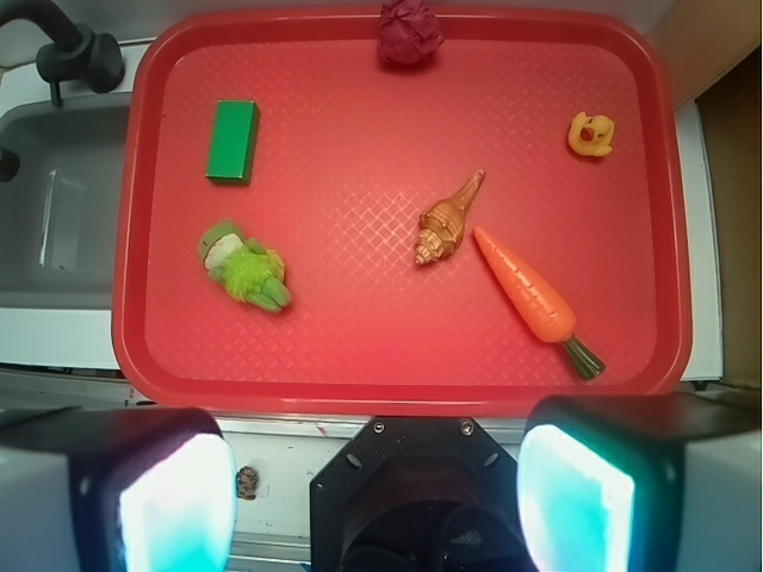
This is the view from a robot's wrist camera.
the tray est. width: 10 inches
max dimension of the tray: 16 inches
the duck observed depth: 11 inches
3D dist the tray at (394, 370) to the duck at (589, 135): 9 inches
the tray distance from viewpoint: 11 inches
